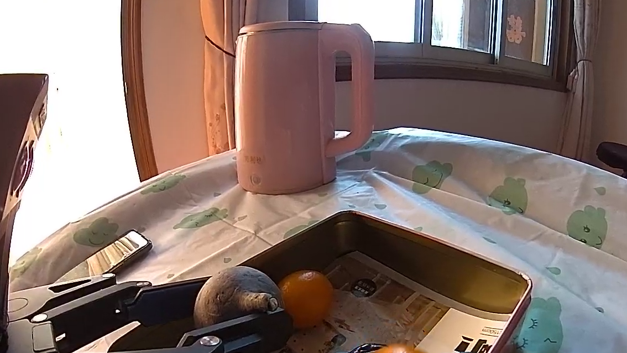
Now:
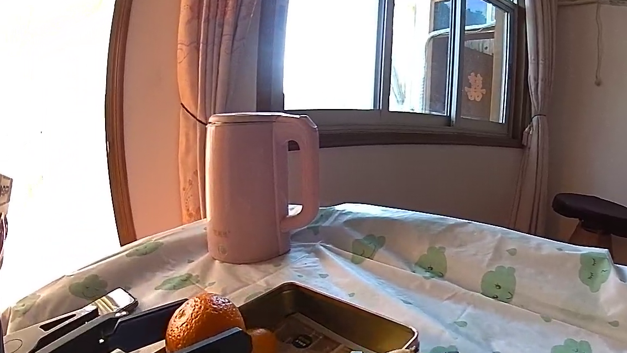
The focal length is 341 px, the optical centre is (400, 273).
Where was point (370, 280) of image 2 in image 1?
[440, 213]
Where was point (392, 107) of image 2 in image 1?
[433, 41]
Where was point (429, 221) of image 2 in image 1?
[504, 149]
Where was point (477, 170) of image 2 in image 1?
[521, 111]
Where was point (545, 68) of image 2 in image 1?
[592, 14]
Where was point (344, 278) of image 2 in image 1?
[407, 210]
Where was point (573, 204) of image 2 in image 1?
[620, 154]
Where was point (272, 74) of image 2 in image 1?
[305, 5]
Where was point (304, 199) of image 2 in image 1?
[354, 120]
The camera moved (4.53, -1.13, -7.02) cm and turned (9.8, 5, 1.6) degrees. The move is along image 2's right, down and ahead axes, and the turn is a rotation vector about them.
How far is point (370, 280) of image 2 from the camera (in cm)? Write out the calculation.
Same point in image 1: (440, 213)
Lens distortion: small
With the camera's turn undone = (440, 213) rotated by (-9.8, -5, -1.6) degrees = (409, 271)
Shift in x = 409 − 370 = 39 px
Pixels from centre = 409 − 400 = 9 px
Depth = (focal length × move right − pixels from centre × move ahead) ÷ shift = (341 × 4.53 − 9 × (-7.02)) ÷ 39 = (1544.73 − (-63.18)) ÷ 39 = 1607.91 ÷ 39 = 41.2 cm
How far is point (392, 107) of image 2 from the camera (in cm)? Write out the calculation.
Same point in image 1: (433, 41)
Lens distortion: too large to triangulate
Estimated depth ≈ 151.7 cm
